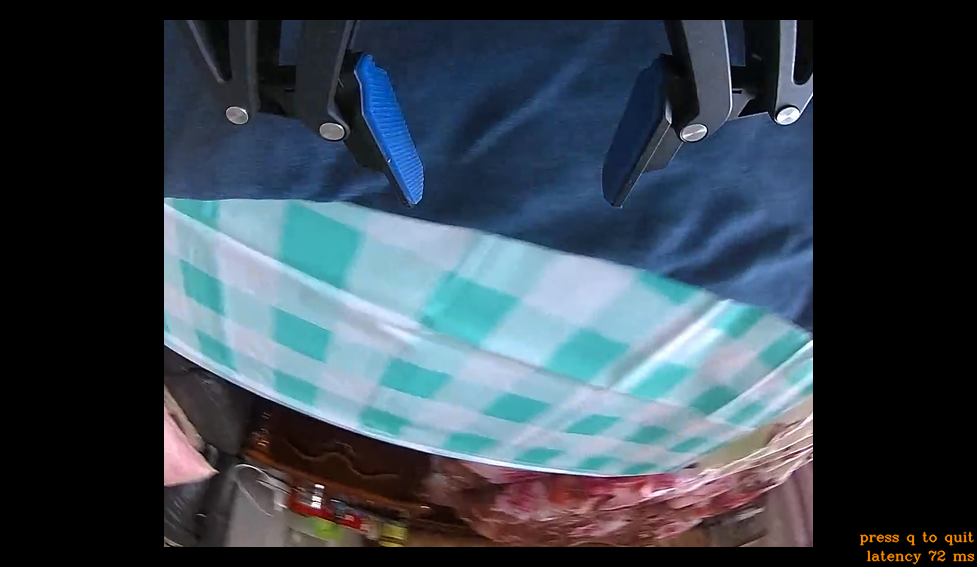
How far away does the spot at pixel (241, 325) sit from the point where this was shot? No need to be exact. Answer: Estimated at 27 cm.
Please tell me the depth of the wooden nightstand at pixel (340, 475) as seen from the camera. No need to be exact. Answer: Estimated at 80 cm.
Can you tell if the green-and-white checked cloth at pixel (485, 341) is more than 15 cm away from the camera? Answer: Yes
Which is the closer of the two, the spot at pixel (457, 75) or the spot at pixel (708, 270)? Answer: Closer: the spot at pixel (457, 75)
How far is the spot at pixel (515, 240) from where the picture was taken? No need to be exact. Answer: It's about 20 cm away.
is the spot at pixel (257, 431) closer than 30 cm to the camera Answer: No
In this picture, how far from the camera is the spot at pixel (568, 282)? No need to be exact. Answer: Close to 23 cm.
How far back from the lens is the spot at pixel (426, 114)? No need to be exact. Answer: Roughly 15 cm.
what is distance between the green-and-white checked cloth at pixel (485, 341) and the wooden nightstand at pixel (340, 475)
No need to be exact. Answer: Best guess: 84 cm.
